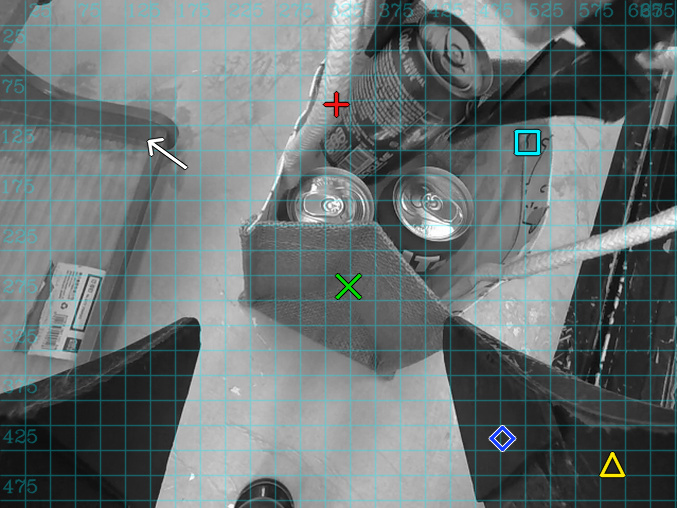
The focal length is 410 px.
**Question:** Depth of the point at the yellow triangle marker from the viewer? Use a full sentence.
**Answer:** The range from the camera to the point at the yellow triangle marker is 2.2 inches.

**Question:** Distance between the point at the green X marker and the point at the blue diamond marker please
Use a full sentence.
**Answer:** The direct distance between the point at the green X marker and the point at the blue diamond marker works out to 7.0 inches.

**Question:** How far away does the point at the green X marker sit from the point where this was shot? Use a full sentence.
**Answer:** The point at the green X marker appears at a camera distance of 10.5 inches.

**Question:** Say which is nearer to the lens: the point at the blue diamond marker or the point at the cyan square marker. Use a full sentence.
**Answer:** Comparing how far the point at the blue diamond marker and the point at the cyan square marker are from the camera, the nearer is the point at the blue diamond marker.

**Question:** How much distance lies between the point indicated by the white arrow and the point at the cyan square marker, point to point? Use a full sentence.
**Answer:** The distance from the point indicated by the white arrow to the point at the cyan square marker is 12.4 inches.

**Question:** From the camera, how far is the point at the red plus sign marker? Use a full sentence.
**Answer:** From the viewpoint of this photo, the point at the red plus sign marker is 6.3 inches away.

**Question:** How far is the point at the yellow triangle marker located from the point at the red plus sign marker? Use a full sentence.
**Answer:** The Euclidean distance from the point at the yellow triangle marker to the point at the red plus sign marker measures 5.6 inches.

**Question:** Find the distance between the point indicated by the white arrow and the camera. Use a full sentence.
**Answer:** The point indicated by the white arrow lies at roughly 14.7 inches from the camera.

